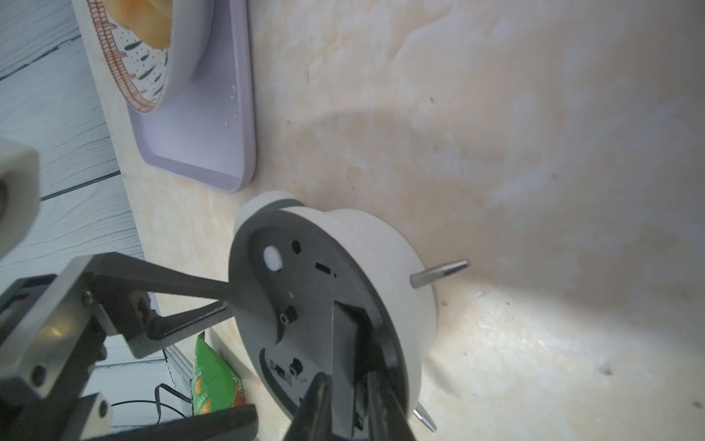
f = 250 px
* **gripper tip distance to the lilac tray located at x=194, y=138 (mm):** 256
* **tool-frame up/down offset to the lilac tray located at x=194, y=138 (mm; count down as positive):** -58
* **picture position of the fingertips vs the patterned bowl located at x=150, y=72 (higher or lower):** lower
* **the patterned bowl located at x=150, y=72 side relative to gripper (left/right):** left
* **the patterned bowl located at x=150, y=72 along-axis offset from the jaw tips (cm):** 19
